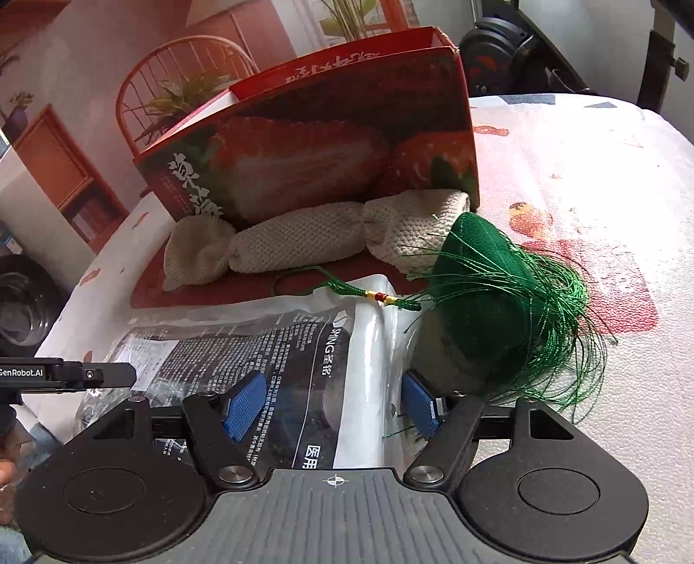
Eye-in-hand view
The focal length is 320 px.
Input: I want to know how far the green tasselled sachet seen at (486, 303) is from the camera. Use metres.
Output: ~0.139 metres
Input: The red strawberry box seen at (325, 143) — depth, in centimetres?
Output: ~22.0 centimetres
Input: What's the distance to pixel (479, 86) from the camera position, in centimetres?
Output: ~91.7 centimetres
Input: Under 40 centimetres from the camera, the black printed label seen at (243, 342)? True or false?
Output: true
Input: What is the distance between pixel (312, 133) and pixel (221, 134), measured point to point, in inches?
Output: ~3.0 inches
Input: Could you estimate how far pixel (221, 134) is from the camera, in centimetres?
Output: ~22.8 centimetres
